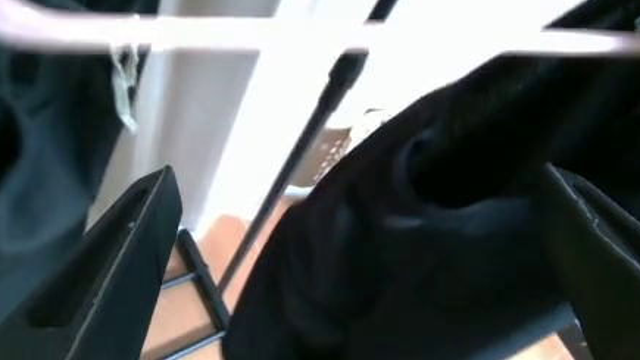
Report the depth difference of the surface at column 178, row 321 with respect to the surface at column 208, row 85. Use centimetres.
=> ~30.8 cm
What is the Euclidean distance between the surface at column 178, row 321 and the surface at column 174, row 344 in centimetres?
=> ~5.7 cm
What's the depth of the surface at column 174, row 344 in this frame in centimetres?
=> ~109.0 cm
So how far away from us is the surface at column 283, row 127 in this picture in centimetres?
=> ~106.7 cm
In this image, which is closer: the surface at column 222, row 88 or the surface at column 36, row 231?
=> the surface at column 36, row 231
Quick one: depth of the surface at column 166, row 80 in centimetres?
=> ~79.5 cm
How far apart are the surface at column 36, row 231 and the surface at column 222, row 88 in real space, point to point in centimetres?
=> ~58.1 cm
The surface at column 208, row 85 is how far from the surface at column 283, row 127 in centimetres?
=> ~27.5 cm
